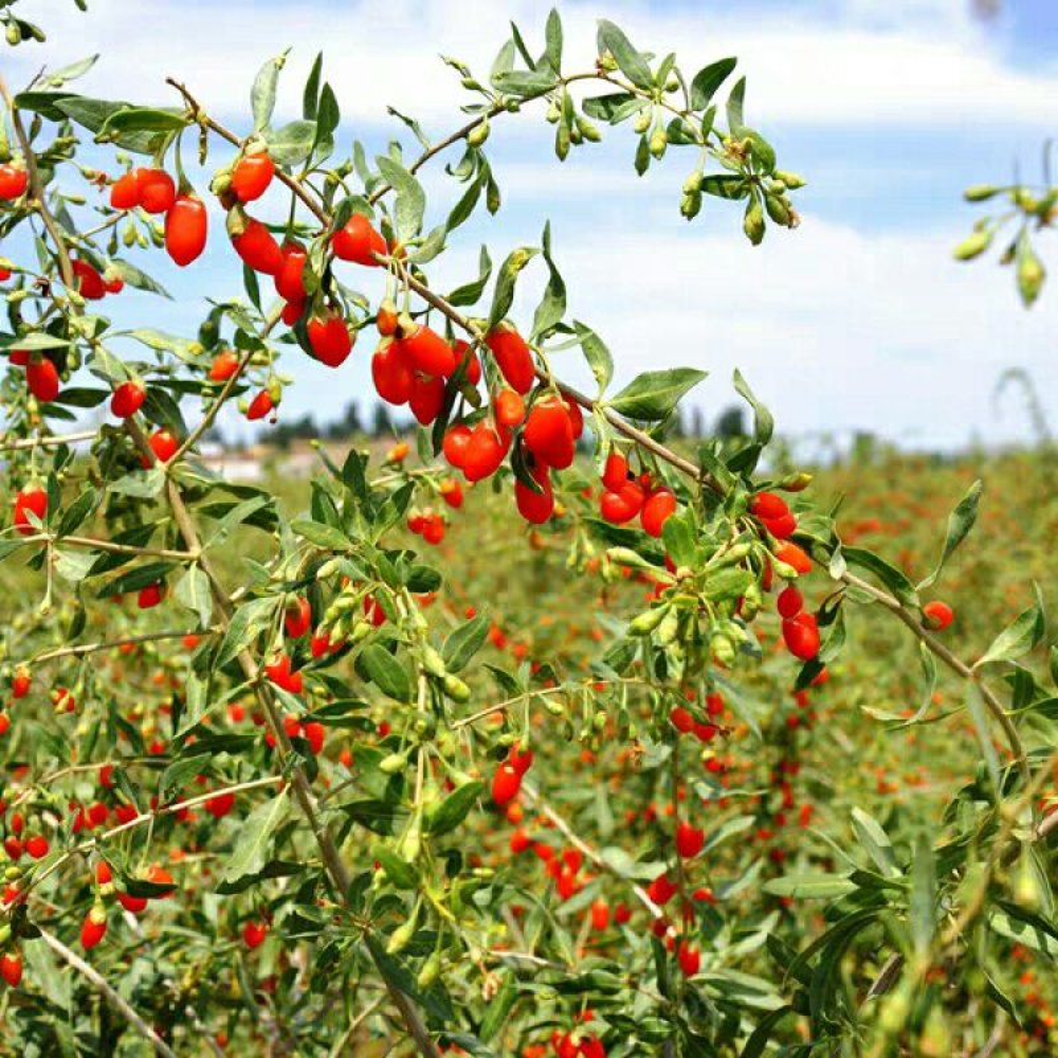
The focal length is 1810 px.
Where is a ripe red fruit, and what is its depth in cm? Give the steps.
Position in the image: (185, 229)
Opposite edges: (181, 267), (189, 195)
Size in pixels = √((189 − 181)² + (267 − 195)²) = 72 px
Physical size ≈ 1.8 cm
Distance from the camera = focal length × physical size / size in pixels = 1810 × 1.8 / 72 = 45.2 cm
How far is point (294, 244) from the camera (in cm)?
44.0
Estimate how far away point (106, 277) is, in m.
0.547
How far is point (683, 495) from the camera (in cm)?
46.8
